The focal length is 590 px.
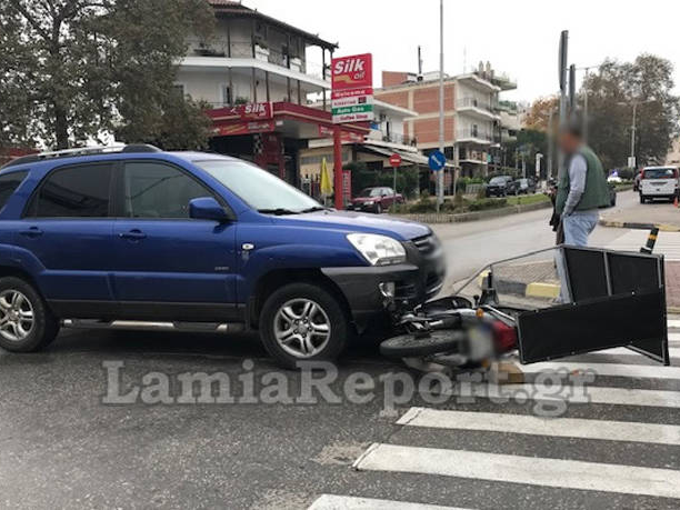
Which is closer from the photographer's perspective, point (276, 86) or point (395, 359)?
point (395, 359)

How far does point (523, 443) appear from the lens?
3510 mm

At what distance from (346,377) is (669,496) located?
2.46 meters

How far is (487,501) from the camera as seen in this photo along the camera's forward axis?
9.45 feet

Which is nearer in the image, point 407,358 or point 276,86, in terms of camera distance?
point 407,358

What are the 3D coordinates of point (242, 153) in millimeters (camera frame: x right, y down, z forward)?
(-5480, -5704, 33259)

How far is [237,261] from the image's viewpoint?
4.87 metres

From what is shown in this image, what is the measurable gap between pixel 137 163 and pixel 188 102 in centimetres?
2145

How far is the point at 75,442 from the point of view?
3757mm

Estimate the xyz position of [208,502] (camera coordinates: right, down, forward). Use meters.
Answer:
(-0.66, 1.25, 2.97)

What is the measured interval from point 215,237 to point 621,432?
3.32m

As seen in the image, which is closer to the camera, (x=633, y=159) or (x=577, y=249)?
(x=577, y=249)

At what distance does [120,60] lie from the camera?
20.0 meters

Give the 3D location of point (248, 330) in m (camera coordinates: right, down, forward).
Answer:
(-0.79, 0.65, 5.10)

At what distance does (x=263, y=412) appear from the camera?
13.5 feet

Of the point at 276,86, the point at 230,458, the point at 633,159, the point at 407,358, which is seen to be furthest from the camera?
the point at 633,159

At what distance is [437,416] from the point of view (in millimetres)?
3945

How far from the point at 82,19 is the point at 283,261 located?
19.6m

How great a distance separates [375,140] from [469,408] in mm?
45110

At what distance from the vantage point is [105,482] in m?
3.22

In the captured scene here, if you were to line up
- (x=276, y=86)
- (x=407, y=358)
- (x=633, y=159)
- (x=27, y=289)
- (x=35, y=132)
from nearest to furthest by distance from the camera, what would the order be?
(x=407, y=358), (x=27, y=289), (x=35, y=132), (x=276, y=86), (x=633, y=159)

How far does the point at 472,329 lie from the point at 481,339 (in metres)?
0.11

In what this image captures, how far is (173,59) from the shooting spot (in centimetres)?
2321
